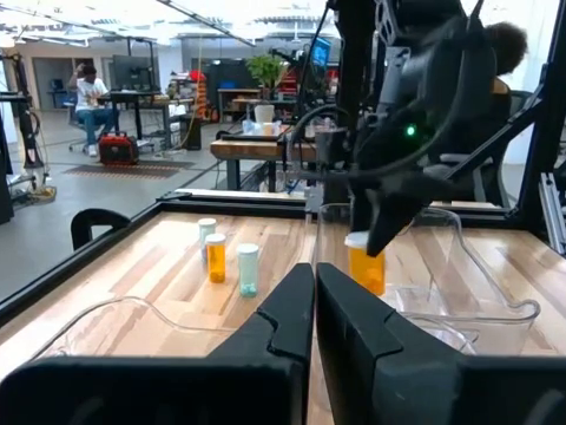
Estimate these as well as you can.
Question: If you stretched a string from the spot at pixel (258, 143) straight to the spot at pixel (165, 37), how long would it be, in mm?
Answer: ~3757 mm

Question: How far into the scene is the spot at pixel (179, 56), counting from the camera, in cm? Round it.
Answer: ~484 cm

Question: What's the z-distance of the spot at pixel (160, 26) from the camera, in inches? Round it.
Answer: ~186 in

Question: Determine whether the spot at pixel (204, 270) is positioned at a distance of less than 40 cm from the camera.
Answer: No

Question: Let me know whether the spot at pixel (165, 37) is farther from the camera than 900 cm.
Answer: No

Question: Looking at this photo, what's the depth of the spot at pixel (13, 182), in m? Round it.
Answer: ~3.60 m

